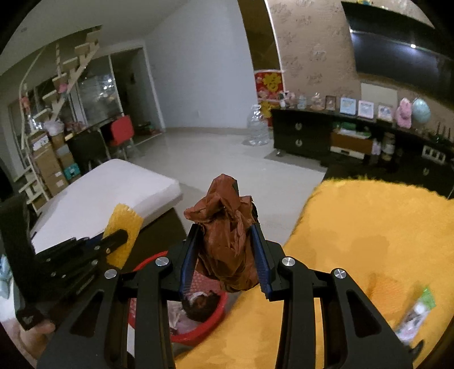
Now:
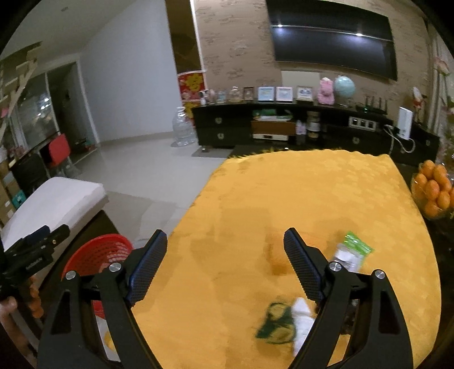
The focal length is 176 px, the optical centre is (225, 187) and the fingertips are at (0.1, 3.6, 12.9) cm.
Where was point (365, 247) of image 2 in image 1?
[432, 302]
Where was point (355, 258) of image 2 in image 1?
[425, 312]
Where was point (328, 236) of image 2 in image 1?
[408, 286]
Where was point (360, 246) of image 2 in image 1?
[429, 301]
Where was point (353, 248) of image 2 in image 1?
[425, 303]
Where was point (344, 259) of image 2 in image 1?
[419, 312]
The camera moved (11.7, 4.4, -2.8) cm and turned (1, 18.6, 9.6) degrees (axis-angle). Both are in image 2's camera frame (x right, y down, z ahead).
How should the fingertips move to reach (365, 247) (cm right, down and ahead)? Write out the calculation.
Same point in image 1: (432, 302)
Lens distortion: too large to triangulate
Estimated depth ≈ 20.4 cm
Right of the camera ≈ 22.6 cm
Down from the camera ≈ 9.6 cm
From the fingertips = (right, down, depth) - fingertips = (22.6, 9.6, 20.4) - (0.1, 3.6, 12.9) = (22.5, 6.0, 7.5) cm
If I closed now, would that point be between the fingertips? no
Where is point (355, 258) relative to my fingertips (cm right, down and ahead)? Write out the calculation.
Same point in image 1: (425, 312)
Lens distortion: too large to triangulate
Estimated depth ≈ 19.2 cm
Right of the camera ≈ 19.5 cm
Down from the camera ≈ 10.6 cm
From the fingertips = (right, down, depth) - fingertips = (19.5, 10.6, 19.2) - (0.1, 3.6, 12.9) = (19.4, 7.0, 6.3) cm
If I closed now, would that point be between the fingertips? no
